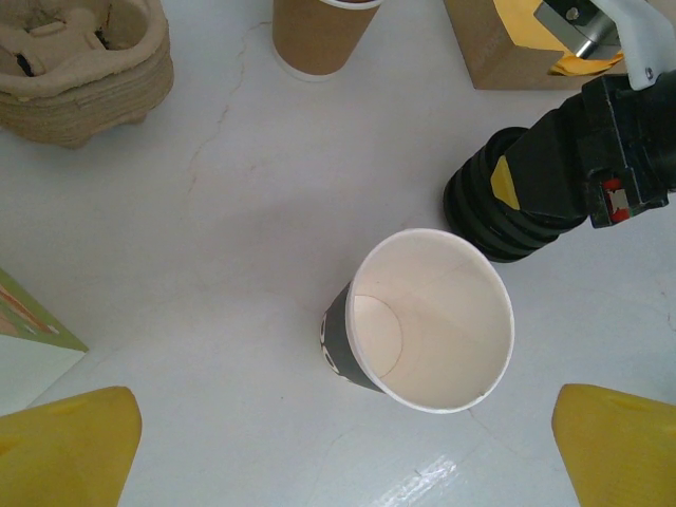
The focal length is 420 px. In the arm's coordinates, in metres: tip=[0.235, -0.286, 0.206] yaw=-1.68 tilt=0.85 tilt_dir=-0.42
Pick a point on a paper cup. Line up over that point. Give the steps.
Paper cup: at (433, 318)
Going straight down, the gripper lands at: (251, 405)
Offset right in the picture ≈ 0.106 m
Offset up in the picture ≈ 0.050 m
Picture right, in the arm's axes = (cos(yaw), sin(yaw)) = (cos(-1.68), sin(-1.68)) = (-0.109, -0.994)
Picture up, in the arm's axes = (-sin(yaw), cos(yaw)) = (0.994, -0.109)
Move = offset right × picture right + offset up × picture up = 0.106 × (-0.109, -0.994) + 0.050 × (0.994, -0.109) = (0.038, -0.111) m
Goal = tip + move = (0.235, -0.286) + (0.038, -0.111) = (0.273, -0.397) m
Length of the move = √(0.038² + (-0.111)²) = 0.117 m
Lined up already (within 0.02 m)? 0.117 ≥ 0.02, so no
